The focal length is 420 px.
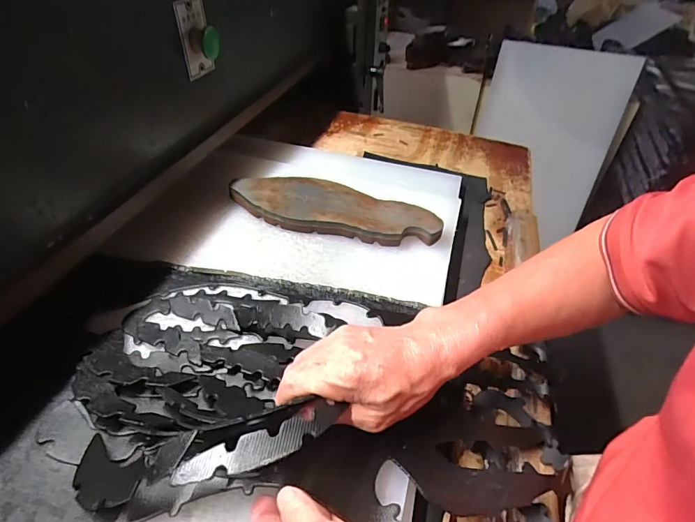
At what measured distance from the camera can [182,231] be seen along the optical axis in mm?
567

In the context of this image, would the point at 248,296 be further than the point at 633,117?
No

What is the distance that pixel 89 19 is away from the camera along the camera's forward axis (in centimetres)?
62.3

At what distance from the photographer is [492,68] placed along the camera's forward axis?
1521 mm

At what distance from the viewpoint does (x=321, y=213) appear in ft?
1.824

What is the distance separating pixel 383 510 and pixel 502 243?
1.500 feet

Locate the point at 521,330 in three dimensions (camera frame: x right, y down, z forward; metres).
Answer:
(0.146, 0.058, 0.348)

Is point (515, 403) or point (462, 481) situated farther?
point (515, 403)

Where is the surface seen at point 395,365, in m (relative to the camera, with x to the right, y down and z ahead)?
(0.036, 0.078, 0.310)

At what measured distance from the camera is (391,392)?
11.98 inches

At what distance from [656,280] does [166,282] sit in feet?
1.535

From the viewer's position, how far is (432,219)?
1.858 ft

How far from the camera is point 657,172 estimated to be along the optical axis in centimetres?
135.3

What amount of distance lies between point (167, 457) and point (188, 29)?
50.5cm

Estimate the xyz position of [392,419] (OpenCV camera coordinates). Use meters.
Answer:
(0.034, 0.119, 0.313)

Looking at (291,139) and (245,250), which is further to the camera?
(291,139)

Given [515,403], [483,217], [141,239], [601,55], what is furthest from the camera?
[601,55]

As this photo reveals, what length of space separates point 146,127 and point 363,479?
2.332 feet

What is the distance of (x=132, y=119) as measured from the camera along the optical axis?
2.453ft

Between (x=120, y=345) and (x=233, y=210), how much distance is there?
0.825 feet

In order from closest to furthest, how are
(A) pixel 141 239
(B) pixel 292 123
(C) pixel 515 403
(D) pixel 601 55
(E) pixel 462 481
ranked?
(E) pixel 462 481 → (C) pixel 515 403 → (A) pixel 141 239 → (B) pixel 292 123 → (D) pixel 601 55

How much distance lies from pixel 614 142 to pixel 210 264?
1665 mm

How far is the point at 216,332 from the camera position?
0.423 metres
